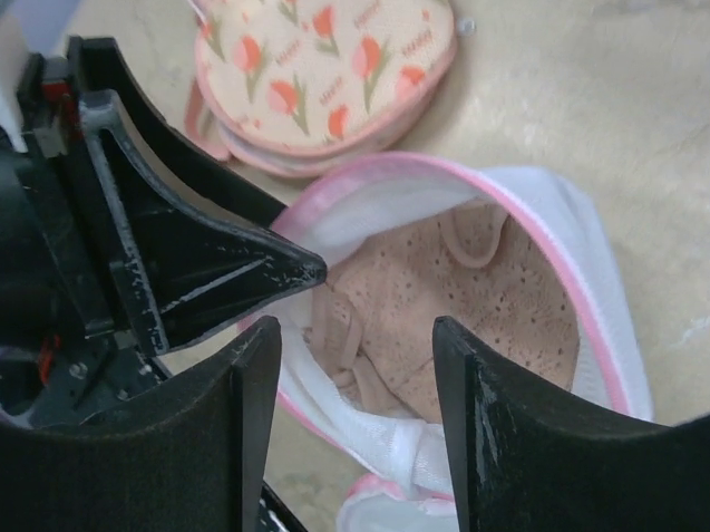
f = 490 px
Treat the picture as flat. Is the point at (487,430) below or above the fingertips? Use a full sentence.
In the picture, the point at (487,430) is below the fingertips.
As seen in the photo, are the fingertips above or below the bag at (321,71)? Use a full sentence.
In the photo, the fingertips are below the bag at (321,71).
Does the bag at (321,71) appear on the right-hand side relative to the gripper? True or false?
false
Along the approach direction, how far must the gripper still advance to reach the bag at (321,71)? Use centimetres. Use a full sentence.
Looking down the gripper's axis, the fingertips are behind the bag at (321,71) by 23.6 cm.
